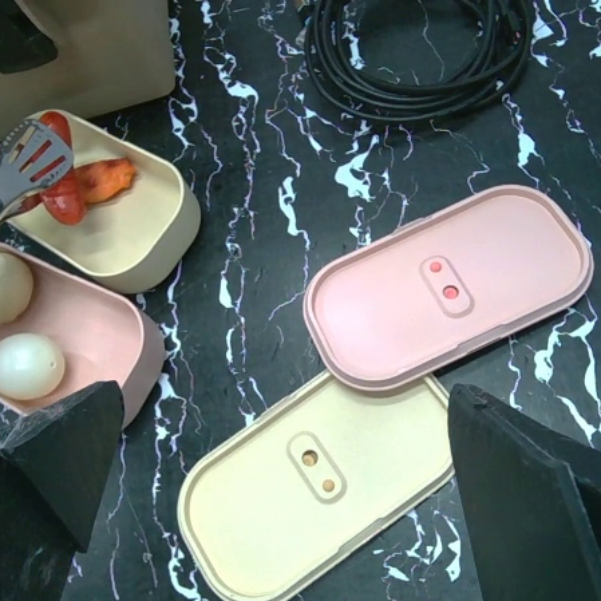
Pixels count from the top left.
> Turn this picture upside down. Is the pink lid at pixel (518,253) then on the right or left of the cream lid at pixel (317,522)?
left
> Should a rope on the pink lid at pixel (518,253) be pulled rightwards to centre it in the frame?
no
